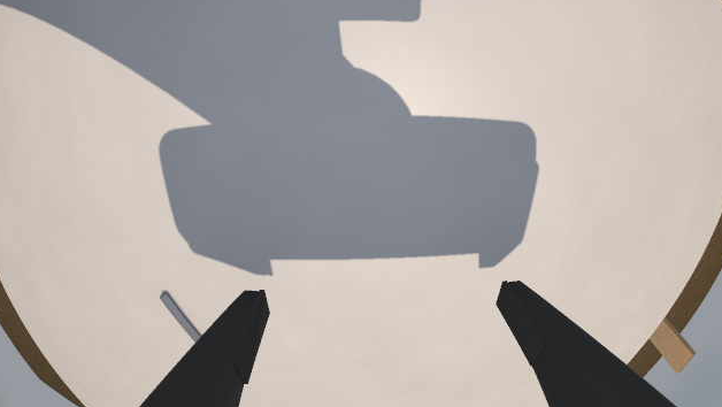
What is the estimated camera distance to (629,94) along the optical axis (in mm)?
103

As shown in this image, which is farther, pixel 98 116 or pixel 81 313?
pixel 81 313

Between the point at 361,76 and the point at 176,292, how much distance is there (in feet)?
0.500

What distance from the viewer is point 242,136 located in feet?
0.361

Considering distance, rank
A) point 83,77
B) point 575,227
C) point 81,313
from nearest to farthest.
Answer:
point 83,77, point 575,227, point 81,313

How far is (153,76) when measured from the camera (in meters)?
0.096

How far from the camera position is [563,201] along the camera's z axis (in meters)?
0.127

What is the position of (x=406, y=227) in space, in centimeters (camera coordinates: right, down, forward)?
(2.0, 1.0, 12.9)

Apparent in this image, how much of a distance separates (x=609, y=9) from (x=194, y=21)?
19.1 cm

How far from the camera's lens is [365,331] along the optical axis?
156mm

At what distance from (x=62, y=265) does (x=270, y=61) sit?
220 millimetres

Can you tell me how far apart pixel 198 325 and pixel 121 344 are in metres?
0.110

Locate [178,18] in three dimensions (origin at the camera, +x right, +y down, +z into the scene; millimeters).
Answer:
(-75, -75, 87)

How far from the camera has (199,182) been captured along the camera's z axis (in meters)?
0.117

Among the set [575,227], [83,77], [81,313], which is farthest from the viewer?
[81,313]

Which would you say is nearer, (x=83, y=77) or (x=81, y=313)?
(x=83, y=77)

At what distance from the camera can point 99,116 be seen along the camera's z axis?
100mm

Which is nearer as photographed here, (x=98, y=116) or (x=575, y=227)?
(x=98, y=116)

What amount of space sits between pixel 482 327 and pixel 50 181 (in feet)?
0.954

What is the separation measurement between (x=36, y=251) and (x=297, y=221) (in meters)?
0.242

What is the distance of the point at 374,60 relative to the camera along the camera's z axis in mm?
100

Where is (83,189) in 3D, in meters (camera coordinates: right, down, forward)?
(-0.158, -0.008, 0.115)

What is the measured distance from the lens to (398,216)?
0.416ft
